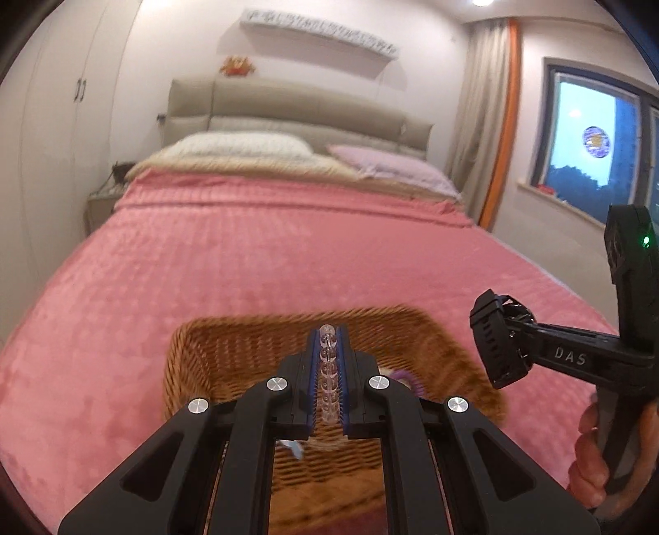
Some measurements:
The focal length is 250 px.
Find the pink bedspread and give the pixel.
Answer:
(247, 256)
